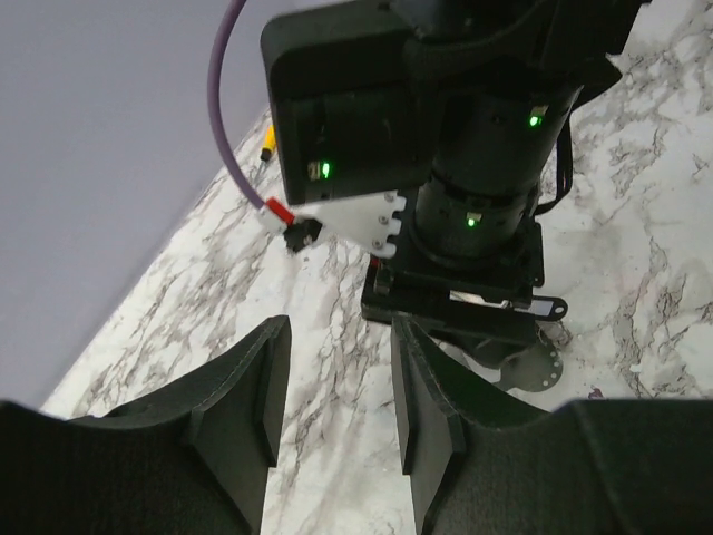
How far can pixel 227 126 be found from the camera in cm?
74.5

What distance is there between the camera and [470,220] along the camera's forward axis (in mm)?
214

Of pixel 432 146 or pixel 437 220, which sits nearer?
pixel 432 146

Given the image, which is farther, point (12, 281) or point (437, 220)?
point (12, 281)

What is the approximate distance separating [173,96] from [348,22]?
1.993ft

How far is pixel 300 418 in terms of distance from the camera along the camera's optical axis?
401 mm

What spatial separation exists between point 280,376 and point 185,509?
0.225 feet

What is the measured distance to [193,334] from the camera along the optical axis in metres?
0.53

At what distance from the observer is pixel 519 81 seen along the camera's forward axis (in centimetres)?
16.4

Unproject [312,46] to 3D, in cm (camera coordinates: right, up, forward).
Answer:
(-1.6, 7.6, 14.5)

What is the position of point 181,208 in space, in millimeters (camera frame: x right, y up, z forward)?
(-290, 103, 703)

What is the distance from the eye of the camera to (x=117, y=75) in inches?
23.30

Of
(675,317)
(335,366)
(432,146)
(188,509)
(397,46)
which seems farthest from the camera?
(335,366)

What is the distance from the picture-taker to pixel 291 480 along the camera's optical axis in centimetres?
37.1

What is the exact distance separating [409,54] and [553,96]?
58 millimetres

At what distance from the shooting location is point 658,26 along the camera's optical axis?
1.594 ft

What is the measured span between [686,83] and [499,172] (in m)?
0.38
